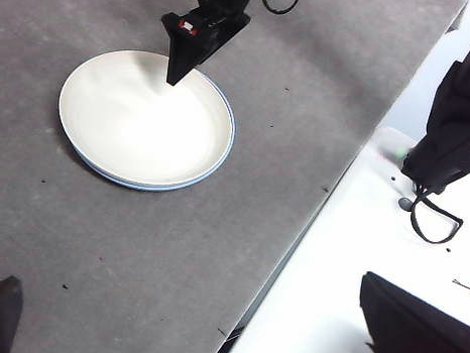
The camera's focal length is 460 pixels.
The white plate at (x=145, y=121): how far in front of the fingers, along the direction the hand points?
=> 44.2 centimeters
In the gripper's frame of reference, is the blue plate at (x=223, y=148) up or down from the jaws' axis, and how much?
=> 8.6 centimeters down
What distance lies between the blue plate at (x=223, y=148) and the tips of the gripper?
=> 42.1 centimeters
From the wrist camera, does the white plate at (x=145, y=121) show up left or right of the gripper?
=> left
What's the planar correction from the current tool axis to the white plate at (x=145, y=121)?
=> 5.9 centimeters left, then 6.1 centimeters down
